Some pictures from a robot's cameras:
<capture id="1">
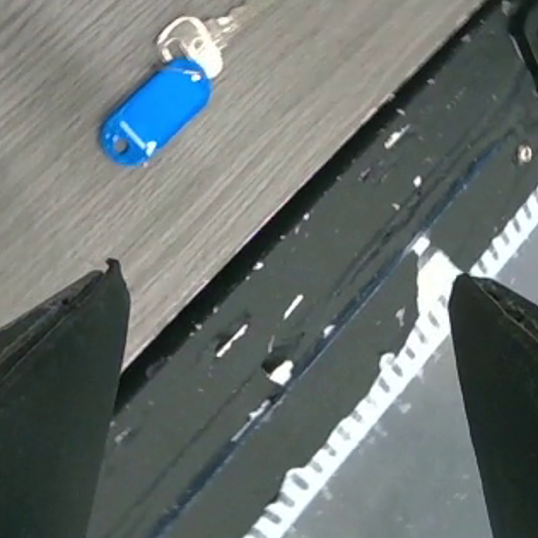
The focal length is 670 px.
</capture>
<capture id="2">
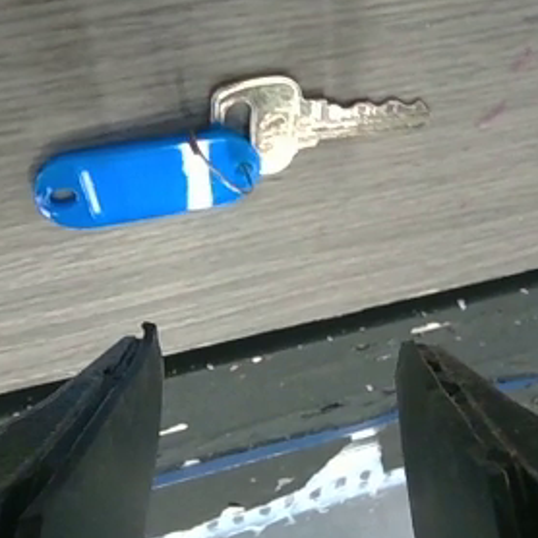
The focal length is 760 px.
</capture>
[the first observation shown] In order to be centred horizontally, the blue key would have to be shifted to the right.
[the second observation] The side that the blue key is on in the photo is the left.
